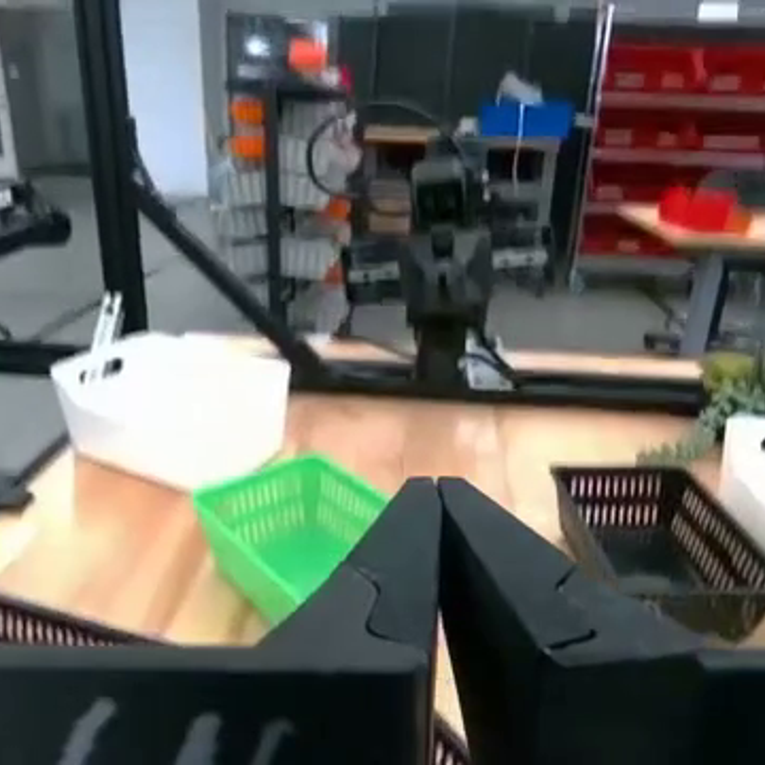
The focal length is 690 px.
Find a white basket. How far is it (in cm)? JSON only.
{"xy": [177, 421], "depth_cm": 54.8}
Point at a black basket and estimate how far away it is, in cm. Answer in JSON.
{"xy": [657, 542], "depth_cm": 51.9}
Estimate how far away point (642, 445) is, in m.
0.672
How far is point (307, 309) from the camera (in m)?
2.815
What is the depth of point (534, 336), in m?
3.182
